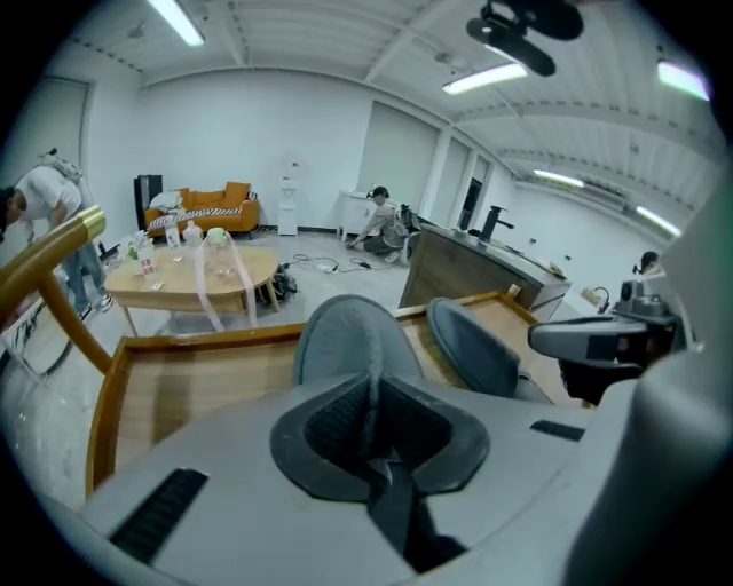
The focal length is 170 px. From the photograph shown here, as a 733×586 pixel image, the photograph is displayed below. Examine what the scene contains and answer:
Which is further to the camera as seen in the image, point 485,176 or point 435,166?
point 485,176

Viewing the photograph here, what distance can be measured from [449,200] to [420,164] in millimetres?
1146

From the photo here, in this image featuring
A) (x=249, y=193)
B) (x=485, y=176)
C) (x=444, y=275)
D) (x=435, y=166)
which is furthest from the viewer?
(x=485, y=176)

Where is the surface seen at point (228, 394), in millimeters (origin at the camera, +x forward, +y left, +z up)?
(106, 117, -85)

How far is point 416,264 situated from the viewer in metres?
0.700

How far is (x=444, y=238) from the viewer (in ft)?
1.806

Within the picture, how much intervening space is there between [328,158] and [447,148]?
7.743 ft

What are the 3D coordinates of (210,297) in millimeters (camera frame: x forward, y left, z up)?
(477, 561, -20)

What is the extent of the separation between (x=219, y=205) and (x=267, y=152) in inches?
40.51

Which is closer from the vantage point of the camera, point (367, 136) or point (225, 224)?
point (225, 224)

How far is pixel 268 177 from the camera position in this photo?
2107 millimetres

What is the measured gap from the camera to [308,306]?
1212 millimetres

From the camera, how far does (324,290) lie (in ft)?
4.678

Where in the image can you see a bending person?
(40,213)

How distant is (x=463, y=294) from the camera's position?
50.6 centimetres

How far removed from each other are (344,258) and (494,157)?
4.432 meters

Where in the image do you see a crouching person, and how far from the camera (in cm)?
(378, 221), 207.7 cm

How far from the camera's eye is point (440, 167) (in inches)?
114.28

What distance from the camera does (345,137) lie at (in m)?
2.154
